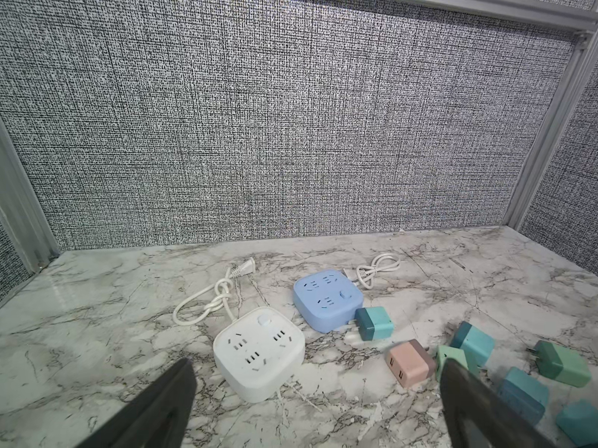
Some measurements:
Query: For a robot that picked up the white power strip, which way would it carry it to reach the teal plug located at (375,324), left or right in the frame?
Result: right
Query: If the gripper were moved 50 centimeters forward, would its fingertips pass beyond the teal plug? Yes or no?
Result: yes
